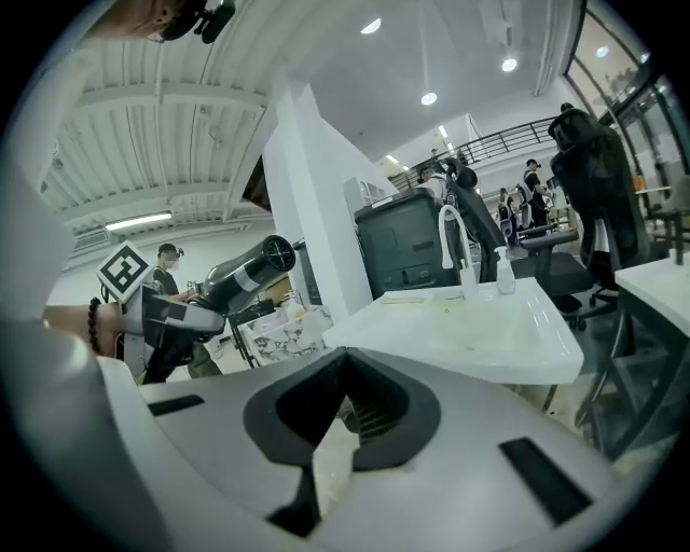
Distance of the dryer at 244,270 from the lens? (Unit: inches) Maybe 7.0 in.
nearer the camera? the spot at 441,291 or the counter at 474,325 The counter at 474,325 is nearer.
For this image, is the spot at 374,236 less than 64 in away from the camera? Yes
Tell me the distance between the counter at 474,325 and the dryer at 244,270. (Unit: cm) Looks like 55.3 cm.
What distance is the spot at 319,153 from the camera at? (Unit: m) I'd say 0.911 m.
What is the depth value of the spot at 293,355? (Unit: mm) It's roughly 804 mm from the lens.
